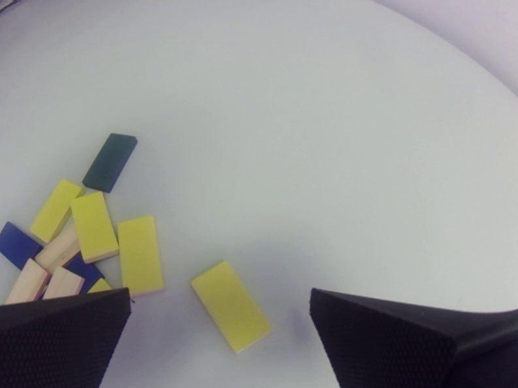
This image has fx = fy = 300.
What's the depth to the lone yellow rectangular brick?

Looks like 13.7 cm.

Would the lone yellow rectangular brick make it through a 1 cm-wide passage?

nope

